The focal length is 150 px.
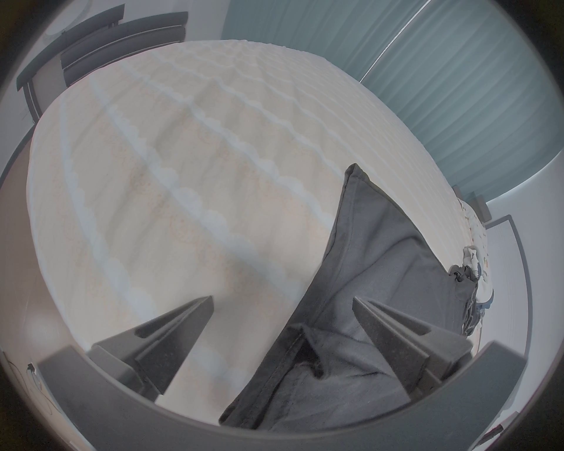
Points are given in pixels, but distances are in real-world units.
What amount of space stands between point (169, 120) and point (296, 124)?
16.4cm

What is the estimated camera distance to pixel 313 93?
0.272m

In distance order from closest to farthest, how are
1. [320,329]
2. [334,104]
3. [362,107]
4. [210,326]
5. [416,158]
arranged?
[210,326], [320,329], [334,104], [362,107], [416,158]

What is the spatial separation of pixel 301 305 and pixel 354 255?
0.235 ft

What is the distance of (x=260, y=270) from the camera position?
109 millimetres

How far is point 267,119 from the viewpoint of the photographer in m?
0.175

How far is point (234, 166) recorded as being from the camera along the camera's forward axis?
0.132 m

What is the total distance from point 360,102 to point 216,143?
586 millimetres

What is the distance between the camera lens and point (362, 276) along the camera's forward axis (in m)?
0.134

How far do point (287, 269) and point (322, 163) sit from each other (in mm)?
137

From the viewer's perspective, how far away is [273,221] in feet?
0.416

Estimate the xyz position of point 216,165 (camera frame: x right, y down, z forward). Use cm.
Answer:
(-5.9, -5.4, 12.5)

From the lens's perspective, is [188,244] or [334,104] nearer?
[188,244]

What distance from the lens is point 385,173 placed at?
0.830ft

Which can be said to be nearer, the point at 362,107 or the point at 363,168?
the point at 363,168

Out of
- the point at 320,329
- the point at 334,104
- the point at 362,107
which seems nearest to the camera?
the point at 320,329

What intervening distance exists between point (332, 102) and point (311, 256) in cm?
37.1

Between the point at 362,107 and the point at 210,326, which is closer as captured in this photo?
the point at 210,326

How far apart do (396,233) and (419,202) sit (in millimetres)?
220

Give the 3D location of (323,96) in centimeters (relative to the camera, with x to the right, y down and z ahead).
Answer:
(9.9, -30.8, 28.7)

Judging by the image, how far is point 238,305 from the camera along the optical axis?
0.313 ft

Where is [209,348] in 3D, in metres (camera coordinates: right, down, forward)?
(-0.048, 0.081, 0.078)

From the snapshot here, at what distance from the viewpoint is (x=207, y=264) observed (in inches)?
3.84
